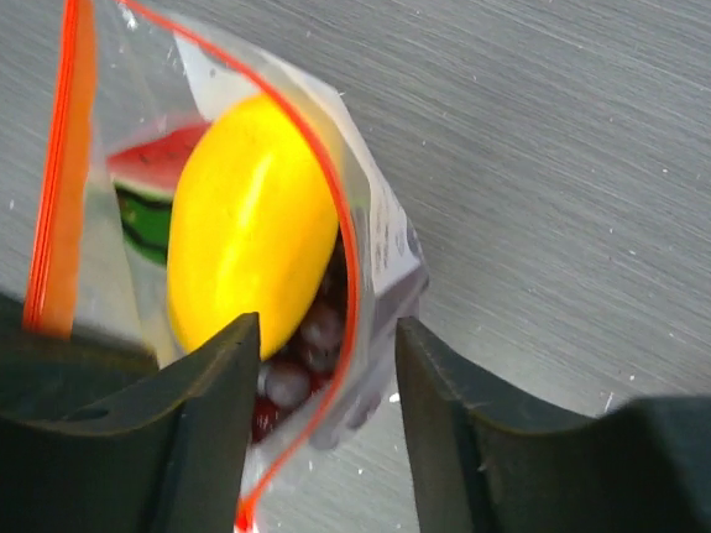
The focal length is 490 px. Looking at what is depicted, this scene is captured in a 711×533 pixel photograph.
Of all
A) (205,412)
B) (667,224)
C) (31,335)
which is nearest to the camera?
(205,412)

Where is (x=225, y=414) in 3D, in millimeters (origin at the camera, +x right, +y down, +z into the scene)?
(-27, 31, 101)

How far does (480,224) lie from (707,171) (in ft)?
0.54

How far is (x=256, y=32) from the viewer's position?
1.291 ft

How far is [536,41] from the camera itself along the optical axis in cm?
37.5

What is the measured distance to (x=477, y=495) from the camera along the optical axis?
0.218 feet

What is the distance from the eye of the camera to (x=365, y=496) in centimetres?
37.2

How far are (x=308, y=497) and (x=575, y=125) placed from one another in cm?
35.0

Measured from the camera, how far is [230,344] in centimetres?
11.5

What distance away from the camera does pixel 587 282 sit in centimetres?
36.5

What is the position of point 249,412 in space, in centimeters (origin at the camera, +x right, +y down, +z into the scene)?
(-2.8, 3.9, 12.8)

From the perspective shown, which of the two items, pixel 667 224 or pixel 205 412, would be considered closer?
pixel 205 412

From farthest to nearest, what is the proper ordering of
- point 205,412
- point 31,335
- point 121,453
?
point 31,335 → point 205,412 → point 121,453

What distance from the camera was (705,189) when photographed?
0.36 metres

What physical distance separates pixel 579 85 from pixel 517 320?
183mm

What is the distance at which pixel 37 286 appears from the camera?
0.456 feet

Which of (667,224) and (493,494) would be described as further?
(667,224)

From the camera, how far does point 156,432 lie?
64mm

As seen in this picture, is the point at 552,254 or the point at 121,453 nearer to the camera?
the point at 121,453

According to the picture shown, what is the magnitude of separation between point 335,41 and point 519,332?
0.27m

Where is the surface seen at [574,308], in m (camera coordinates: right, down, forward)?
(0.161, 0.031, 0.365)

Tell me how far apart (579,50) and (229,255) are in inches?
13.06

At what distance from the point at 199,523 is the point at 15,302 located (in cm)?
9.7
